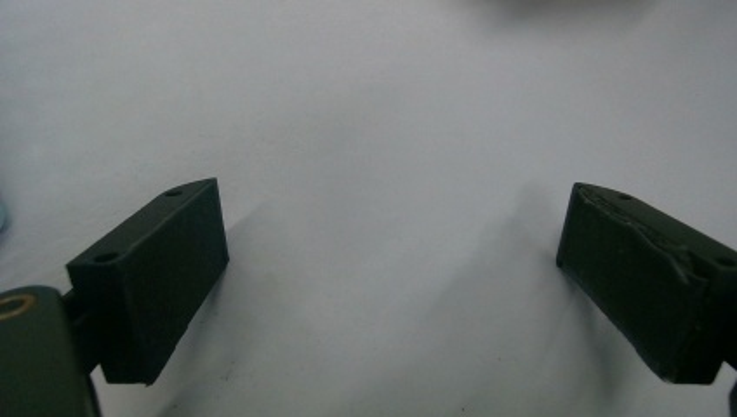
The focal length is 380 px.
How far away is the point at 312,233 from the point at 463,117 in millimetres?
63

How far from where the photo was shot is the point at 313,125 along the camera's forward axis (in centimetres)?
12.0

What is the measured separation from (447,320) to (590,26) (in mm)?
132

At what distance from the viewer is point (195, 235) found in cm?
7.7

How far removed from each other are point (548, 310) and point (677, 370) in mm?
34

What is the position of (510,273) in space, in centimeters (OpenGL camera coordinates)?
(3.7, -1.7, -10.0)

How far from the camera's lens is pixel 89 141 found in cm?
11.5

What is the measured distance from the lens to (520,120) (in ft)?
0.406

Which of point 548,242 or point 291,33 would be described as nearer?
point 548,242

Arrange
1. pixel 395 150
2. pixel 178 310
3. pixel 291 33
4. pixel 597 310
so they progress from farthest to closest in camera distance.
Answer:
1. pixel 291 33
2. pixel 395 150
3. pixel 597 310
4. pixel 178 310

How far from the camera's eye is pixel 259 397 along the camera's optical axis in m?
0.085

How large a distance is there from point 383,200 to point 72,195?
0.089 meters

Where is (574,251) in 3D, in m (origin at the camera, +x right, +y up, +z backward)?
(0.048, -0.010, -0.087)

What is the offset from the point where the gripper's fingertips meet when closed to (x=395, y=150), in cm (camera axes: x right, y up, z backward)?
(-0.2, 2.0, -0.5)

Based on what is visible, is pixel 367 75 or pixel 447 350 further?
pixel 367 75

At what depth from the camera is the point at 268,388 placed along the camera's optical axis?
85 millimetres

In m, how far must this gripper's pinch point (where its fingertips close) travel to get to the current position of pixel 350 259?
0.022

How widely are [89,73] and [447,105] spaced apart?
12.2 centimetres

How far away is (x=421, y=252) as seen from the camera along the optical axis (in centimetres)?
10.1

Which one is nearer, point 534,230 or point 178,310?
point 178,310

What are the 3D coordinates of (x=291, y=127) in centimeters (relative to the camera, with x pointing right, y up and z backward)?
(-2.5, 2.6, -12.0)

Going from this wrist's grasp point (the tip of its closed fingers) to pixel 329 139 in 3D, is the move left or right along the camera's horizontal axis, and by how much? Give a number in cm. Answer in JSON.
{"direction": "left", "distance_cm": 2.2}

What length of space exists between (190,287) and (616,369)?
9.8 centimetres

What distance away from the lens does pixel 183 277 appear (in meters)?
0.073

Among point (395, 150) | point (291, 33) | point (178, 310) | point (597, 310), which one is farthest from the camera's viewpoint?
point (291, 33)

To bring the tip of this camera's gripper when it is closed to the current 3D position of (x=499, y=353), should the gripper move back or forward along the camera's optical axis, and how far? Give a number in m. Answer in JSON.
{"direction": "back", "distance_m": 0.021}

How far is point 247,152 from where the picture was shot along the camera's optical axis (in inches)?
4.53
